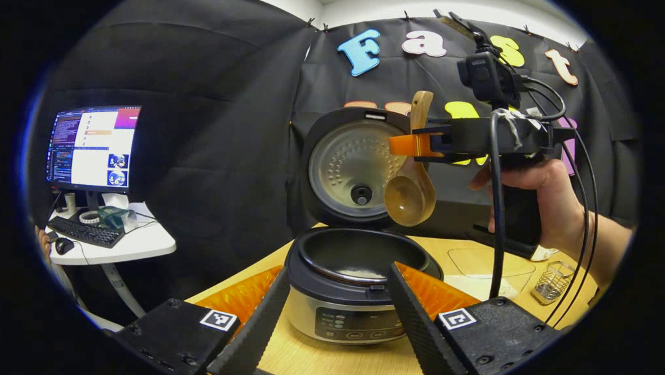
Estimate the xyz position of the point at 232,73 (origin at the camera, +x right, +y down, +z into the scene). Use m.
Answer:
(-0.446, -0.554, 0.687)

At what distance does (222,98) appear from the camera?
69.7 centimetres

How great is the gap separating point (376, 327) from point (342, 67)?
3.668 ft

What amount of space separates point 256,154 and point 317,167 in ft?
2.066

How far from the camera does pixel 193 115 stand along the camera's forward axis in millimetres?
631

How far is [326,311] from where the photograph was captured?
0.167 meters

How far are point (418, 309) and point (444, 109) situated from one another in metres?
0.827

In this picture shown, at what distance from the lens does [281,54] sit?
2.707 ft

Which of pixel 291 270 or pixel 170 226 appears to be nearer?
pixel 291 270

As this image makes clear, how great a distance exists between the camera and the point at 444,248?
0.609m

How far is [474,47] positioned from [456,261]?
101.4 cm

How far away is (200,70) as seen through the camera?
22.70 inches

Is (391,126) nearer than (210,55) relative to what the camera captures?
Yes

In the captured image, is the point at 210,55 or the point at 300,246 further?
the point at 210,55

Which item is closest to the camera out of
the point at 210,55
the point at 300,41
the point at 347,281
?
the point at 347,281

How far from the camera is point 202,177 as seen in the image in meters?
0.712

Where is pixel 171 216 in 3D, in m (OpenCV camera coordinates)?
(-0.654, 0.137, 0.636)

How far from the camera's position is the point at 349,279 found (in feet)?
0.621

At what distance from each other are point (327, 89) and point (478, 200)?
87.8 centimetres

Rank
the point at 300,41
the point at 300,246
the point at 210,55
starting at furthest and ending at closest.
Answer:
1. the point at 300,41
2. the point at 210,55
3. the point at 300,246

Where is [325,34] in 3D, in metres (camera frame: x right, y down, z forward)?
(-0.060, -1.056, 0.921)

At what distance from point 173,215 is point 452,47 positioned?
146.5 centimetres

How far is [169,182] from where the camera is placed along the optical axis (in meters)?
0.622
